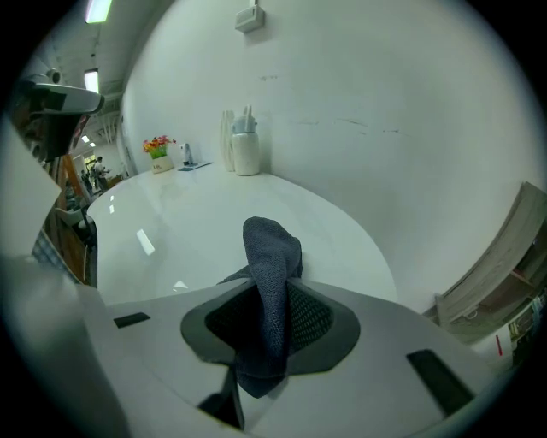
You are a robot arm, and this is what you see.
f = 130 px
Which is the far one, the cloth @ x=271, y=251 or the tabletop @ x=204, y=221? Reply in plain English.
Answer: In terms of distance to the camera, between the cloth @ x=271, y=251 and the tabletop @ x=204, y=221 the larger belongs to the tabletop.
The spot at x=242, y=192 — depth? Reply in plain English.
Answer: The range from the camera to the spot at x=242, y=192 is 314 millimeters.
please estimate depth for the spot at x=364, y=181
Reply in plain English.
Answer: In camera coordinates, the spot at x=364, y=181 has a depth of 328 millimeters.
Of the spot at x=273, y=254 and the spot at x=302, y=186, which one is farther from the camera? Reply in plain English.
Answer: Looking at the spot at x=302, y=186 and the spot at x=273, y=254, the one further back is the spot at x=302, y=186.
Can you tell how far the spot at x=191, y=212 is from the camera? Reply in plain English.
Answer: The spot at x=191, y=212 lies at roughly 241 millimeters from the camera.
I'd like to know the distance between the cloth @ x=271, y=251 and the tabletop @ x=204, y=221. Reply in plain English.
Answer: The straight-line distance between the cloth @ x=271, y=251 and the tabletop @ x=204, y=221 is 158 millimeters.
Estimate the distance from the camera to the spot at x=384, y=150. Reply in plain English.
Answer: The spot at x=384, y=150 has a depth from the camera of 259 millimeters.
